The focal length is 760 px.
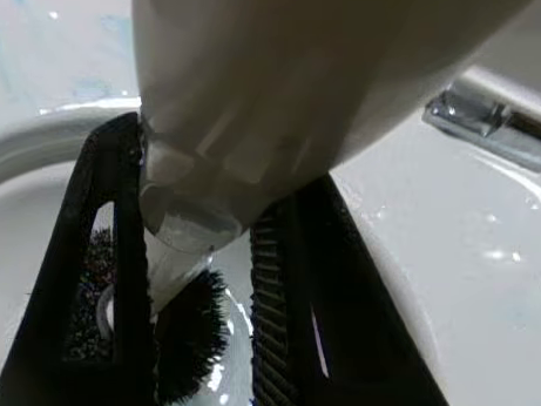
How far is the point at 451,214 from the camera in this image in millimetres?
347

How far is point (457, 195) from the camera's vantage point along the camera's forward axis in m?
0.348

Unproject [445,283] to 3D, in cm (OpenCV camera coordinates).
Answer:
(7.1, 3.3, 34.1)

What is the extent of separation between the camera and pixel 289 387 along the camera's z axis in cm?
8.9

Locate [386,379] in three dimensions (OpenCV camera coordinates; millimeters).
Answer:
(12, 19, 85)

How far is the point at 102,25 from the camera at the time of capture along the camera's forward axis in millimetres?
339

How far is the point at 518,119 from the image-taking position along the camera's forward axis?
13.22 inches

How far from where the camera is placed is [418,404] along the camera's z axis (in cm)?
8.3

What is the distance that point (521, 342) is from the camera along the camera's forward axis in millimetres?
342

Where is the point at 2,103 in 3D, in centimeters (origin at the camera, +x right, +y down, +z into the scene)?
(-12.1, -4.5, 32.7)

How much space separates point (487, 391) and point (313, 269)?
26.2cm

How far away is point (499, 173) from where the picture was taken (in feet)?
1.158

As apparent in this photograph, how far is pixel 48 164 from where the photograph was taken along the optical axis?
37.6 centimetres
